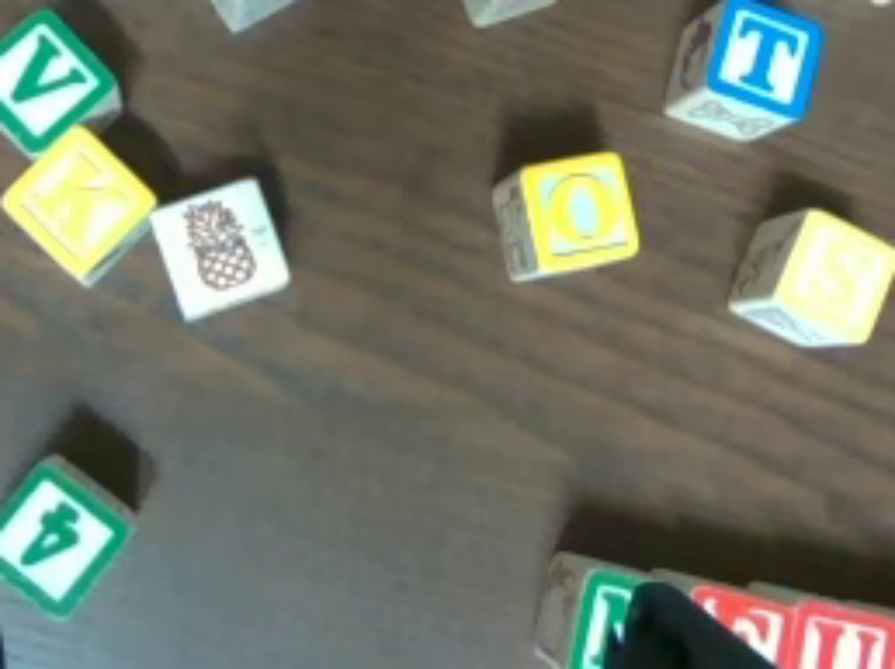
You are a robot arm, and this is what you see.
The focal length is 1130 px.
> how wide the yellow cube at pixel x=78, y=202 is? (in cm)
That'd be about 3.3 cm.
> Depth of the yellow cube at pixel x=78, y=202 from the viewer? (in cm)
Close to 29.7 cm.
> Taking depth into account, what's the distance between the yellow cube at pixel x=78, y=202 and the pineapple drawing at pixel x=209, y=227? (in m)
It's about 0.035 m.
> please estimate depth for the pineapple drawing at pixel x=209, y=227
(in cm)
Close to 29.9 cm.
